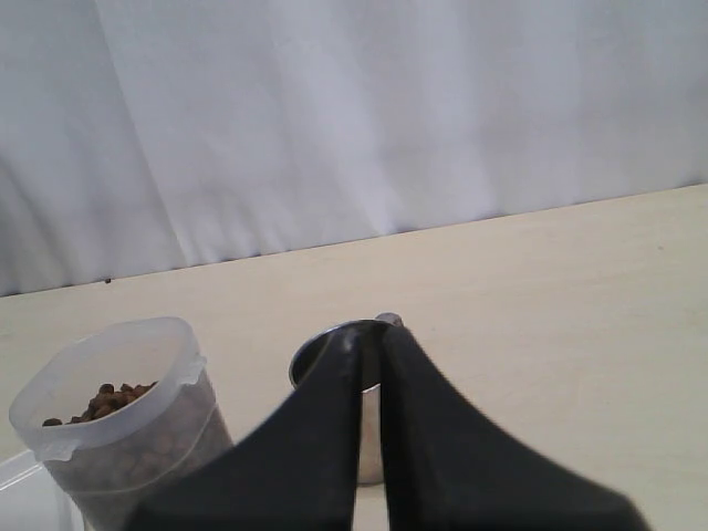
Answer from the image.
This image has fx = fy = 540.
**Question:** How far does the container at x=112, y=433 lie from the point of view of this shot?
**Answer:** 226 mm

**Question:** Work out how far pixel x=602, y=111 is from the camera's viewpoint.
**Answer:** 645 mm

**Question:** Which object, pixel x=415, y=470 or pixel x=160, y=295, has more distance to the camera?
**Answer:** pixel x=160, y=295

